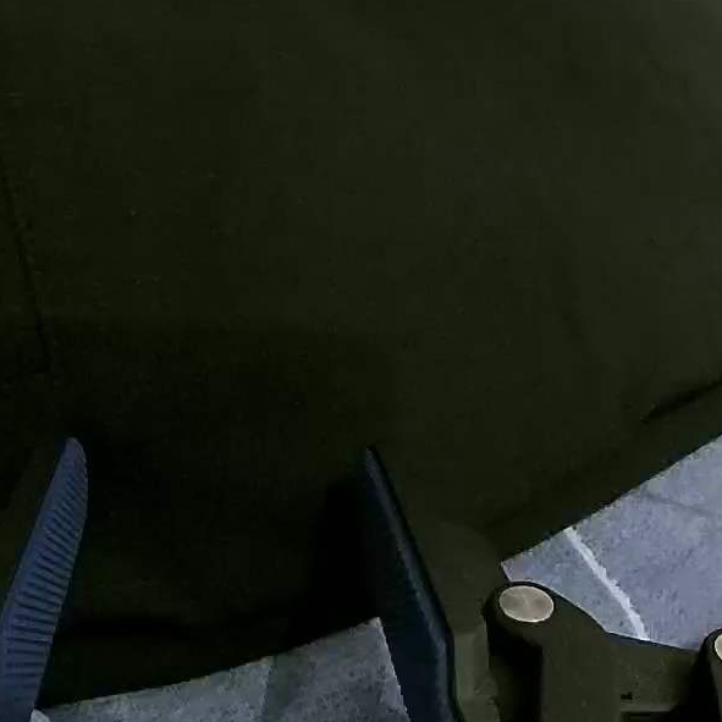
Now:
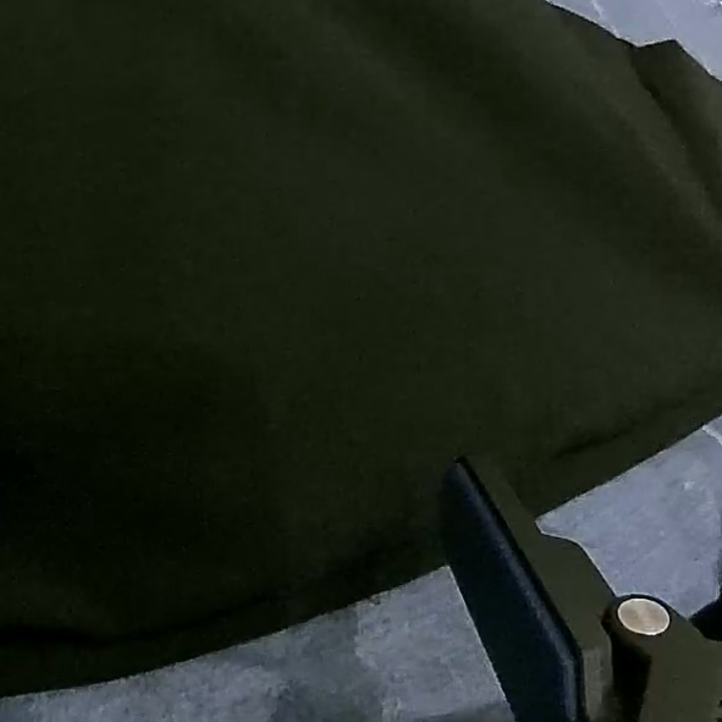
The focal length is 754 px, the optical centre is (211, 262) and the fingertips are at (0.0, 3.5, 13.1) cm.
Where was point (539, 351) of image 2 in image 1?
[634, 306]
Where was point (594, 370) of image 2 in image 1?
[689, 319]
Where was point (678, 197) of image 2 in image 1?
out of view
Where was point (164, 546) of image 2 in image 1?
[248, 535]
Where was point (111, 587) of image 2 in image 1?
[200, 575]
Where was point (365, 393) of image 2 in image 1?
[455, 361]
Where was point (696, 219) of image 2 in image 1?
out of view
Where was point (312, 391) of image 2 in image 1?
[399, 362]
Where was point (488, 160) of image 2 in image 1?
[565, 113]
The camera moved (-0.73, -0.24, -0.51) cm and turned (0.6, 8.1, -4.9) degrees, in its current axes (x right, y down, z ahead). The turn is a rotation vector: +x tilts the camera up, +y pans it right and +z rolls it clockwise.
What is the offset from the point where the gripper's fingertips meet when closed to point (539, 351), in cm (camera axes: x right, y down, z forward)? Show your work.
Same point in image 1: (634, 306)
Lens distortion: too large to triangulate
Estimated depth ≈ 18.6 cm
Right of the camera ≈ 8.7 cm
Down from the camera ≈ 2.4 cm
Offset = (right, down, depth) - fingertips = (8.7, 2.4, 18.6) - (0.0, 3.5, 13.1) = (8.7, -1.1, 5.5) cm
If I closed now, would that point be between the fingertips? no
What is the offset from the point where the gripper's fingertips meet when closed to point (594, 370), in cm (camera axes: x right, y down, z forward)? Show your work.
Same point in image 1: (689, 319)
Lens distortion: too large to triangulate
Estimated depth ≈ 19.4 cm
Right of the camera ≈ 10.9 cm
Down from the camera ≈ 3.1 cm
Offset = (right, down, depth) - fingertips = (10.9, 3.1, 19.4) - (0.0, 3.5, 13.1) = (10.9, -0.4, 6.3) cm
If I closed now, would that point be between the fingertips? no
